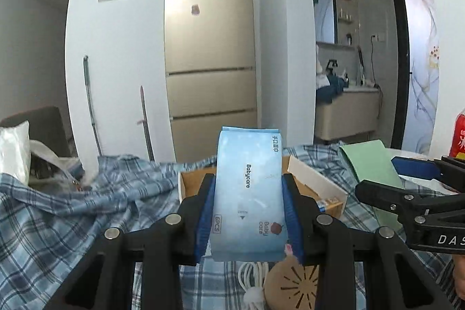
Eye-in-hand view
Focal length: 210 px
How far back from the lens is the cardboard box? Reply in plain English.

The depth is 26.2 centimeters.

